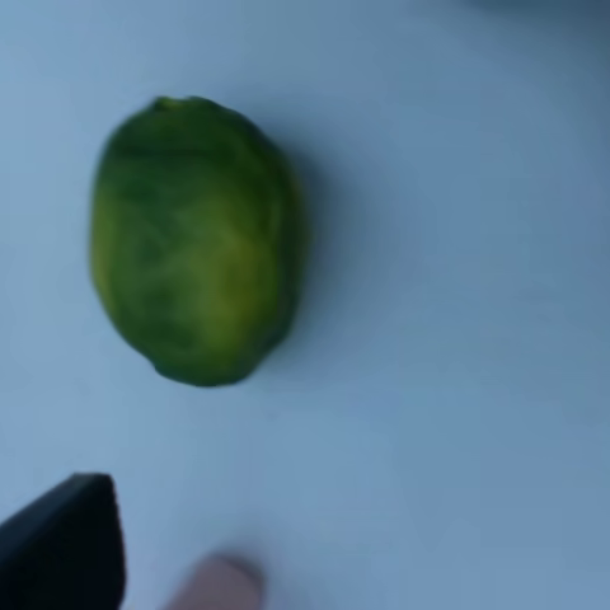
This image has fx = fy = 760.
[request] Figure out whether the green round fruit lies left or right of the hand. Tell me briefly.
[reply] I'm going with left.
[request] What's the along-axis gap between the gripper tips and the green round fruit? No need to be exact. Tell me briefly.
[reply] Estimated 11cm.
